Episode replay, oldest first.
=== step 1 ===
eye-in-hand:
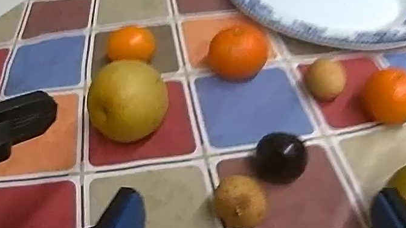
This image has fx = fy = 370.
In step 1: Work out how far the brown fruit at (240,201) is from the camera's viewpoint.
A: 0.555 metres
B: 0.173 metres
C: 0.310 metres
B

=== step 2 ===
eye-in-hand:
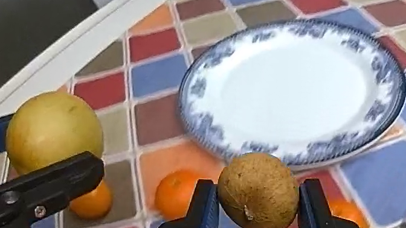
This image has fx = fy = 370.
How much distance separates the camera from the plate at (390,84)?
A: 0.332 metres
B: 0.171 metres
A

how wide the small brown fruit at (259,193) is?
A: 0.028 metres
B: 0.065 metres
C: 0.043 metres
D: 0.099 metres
A

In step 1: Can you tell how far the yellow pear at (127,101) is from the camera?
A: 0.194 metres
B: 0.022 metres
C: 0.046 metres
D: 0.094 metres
A

